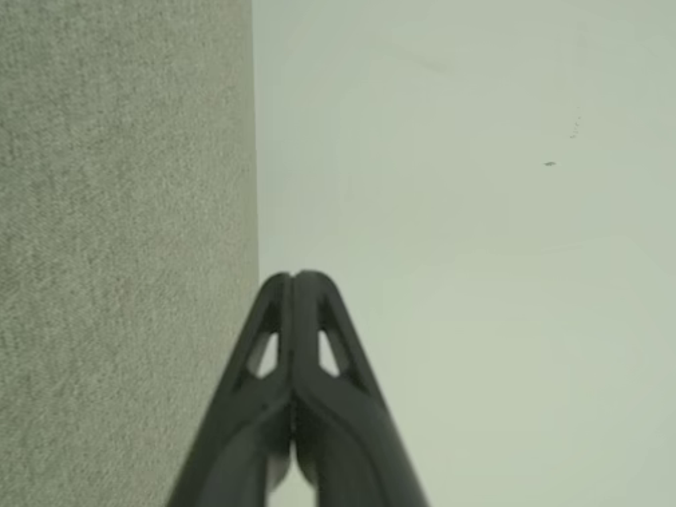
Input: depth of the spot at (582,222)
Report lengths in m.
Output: Approx. 0.355 m.
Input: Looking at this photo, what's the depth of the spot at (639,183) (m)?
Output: Approx. 0.348 m.
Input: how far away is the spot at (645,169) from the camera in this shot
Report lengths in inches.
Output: Approx. 13.6 in.
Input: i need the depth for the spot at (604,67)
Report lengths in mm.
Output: Approx. 342 mm.
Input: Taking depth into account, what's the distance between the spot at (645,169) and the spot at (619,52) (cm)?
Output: Approx. 6.1 cm.
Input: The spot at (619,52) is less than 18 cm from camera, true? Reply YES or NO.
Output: NO.
